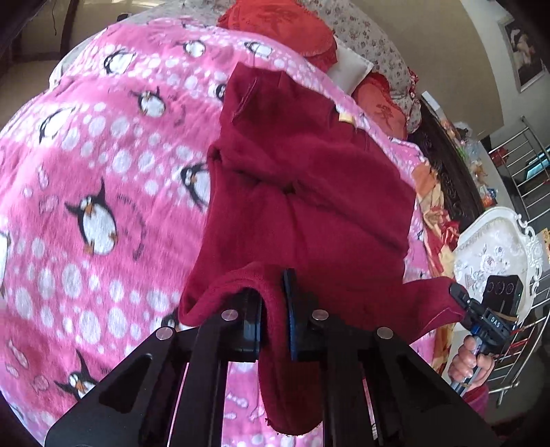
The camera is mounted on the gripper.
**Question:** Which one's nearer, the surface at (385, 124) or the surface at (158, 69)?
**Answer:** the surface at (158, 69)

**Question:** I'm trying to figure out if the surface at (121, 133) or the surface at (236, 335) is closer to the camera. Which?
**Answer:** the surface at (236, 335)

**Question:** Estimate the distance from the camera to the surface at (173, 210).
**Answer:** about 6.7 inches

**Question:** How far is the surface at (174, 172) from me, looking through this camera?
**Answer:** about 7.1 inches

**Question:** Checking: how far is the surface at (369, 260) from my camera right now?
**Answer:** about 11.4 inches

